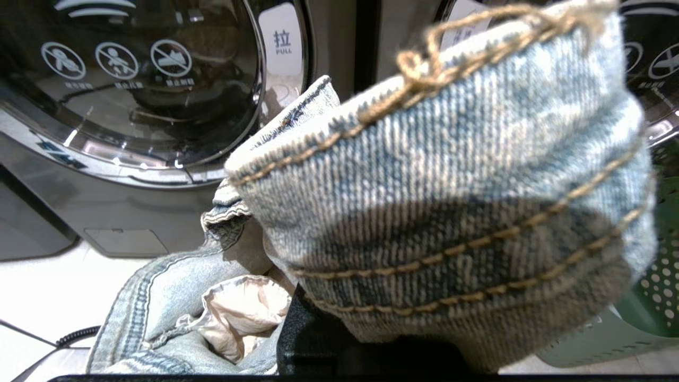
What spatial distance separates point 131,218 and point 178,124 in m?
0.307

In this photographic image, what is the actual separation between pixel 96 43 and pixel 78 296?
664 mm

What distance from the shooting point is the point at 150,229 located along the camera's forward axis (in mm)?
773

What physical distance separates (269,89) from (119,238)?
561mm

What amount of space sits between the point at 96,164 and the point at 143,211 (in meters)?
0.161

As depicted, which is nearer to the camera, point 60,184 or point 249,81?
point 249,81

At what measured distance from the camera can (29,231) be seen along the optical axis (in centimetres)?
80.7

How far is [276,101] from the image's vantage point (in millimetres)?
537

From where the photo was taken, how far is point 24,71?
489 mm

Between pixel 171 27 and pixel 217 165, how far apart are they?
9.29 inches

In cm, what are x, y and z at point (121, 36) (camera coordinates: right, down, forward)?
(-29.3, -20.7, 46.0)

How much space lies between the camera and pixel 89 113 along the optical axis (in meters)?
0.542

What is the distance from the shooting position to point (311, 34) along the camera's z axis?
0.472 meters

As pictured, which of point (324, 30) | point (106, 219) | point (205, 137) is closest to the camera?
point (324, 30)

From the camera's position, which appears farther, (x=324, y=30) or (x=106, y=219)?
(x=106, y=219)

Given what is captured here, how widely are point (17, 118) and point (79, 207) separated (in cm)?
24.3

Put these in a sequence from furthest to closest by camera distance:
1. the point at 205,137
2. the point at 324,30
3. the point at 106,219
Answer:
the point at 106,219
the point at 205,137
the point at 324,30

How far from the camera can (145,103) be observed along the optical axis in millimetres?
533

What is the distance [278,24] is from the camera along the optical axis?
45.5 cm

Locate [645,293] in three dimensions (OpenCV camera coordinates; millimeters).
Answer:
(730, 245, 812)

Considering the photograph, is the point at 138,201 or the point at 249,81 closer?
the point at 249,81

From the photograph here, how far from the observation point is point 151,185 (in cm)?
64.0

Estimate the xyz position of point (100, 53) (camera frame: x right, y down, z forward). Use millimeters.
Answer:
(-330, -190, 473)
